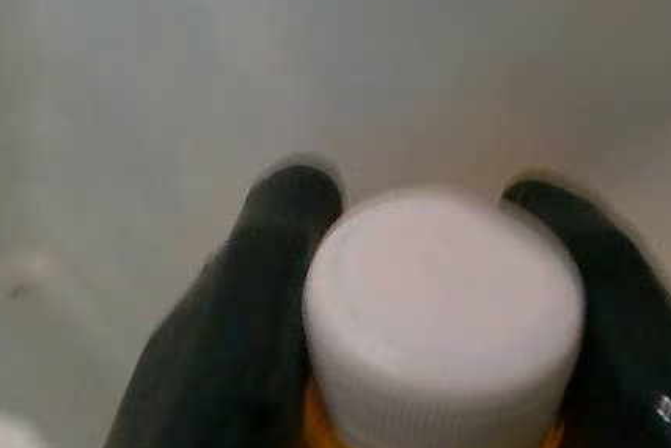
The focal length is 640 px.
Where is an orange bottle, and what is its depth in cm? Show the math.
Location: (437, 352)
Opposite edges: (312, 363), (575, 367)
Size in the image = sqrt((575 - 312)^2 + (367 - 363)^2) = 263 px
Physical size ≈ 2.5 cm
Distance from the camera = focal length * physical size / size in the image = 640 * 2.5 / 263 = 6.1 cm
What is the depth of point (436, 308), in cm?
6.1
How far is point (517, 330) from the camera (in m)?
0.059
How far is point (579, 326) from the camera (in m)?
0.062
